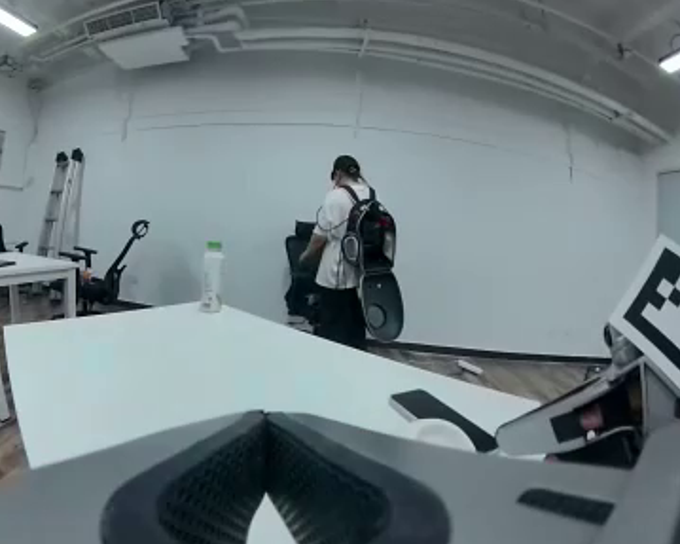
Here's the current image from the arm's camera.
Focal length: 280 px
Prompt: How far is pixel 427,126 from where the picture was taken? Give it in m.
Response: 2.868 m

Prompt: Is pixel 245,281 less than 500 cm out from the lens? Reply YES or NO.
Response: YES

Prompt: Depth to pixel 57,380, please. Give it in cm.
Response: 25.6 cm

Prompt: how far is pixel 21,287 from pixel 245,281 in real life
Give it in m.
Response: 3.130 m

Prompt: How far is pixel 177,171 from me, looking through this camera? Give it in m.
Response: 2.684 m

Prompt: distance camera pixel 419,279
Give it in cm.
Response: 299.8 cm

